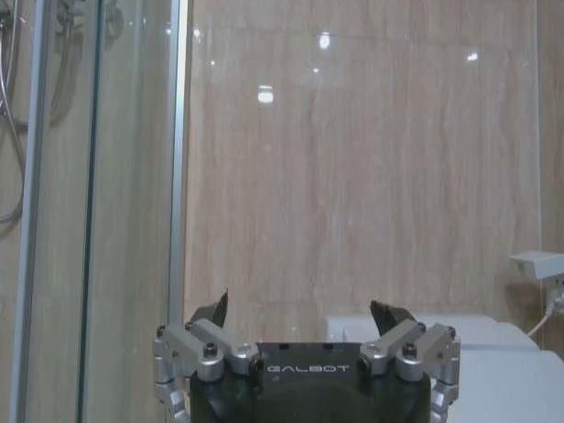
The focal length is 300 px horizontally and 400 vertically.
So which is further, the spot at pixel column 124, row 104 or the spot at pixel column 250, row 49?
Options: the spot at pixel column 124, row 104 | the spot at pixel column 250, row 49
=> the spot at pixel column 250, row 49
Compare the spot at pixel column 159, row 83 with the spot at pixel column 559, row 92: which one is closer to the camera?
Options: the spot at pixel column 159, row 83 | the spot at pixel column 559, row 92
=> the spot at pixel column 159, row 83
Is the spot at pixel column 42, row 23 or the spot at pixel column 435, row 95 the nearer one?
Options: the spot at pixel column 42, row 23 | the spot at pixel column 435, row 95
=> the spot at pixel column 42, row 23
